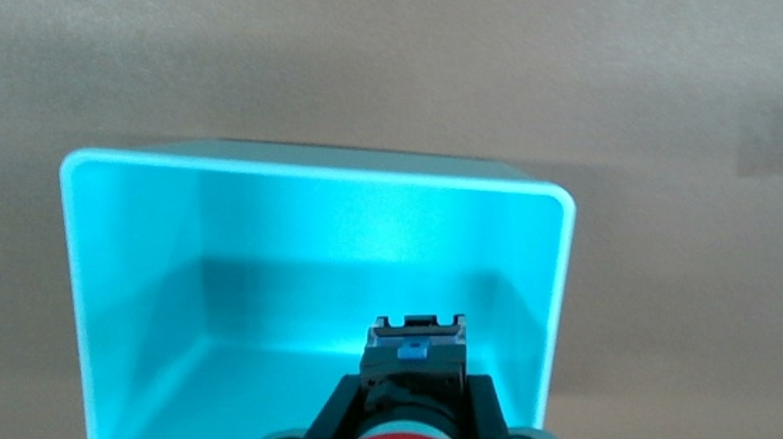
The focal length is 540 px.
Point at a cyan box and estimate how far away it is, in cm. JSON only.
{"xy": [237, 265], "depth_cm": 23.3}
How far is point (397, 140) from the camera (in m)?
0.222
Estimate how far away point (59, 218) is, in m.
0.225
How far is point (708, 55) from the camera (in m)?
0.218
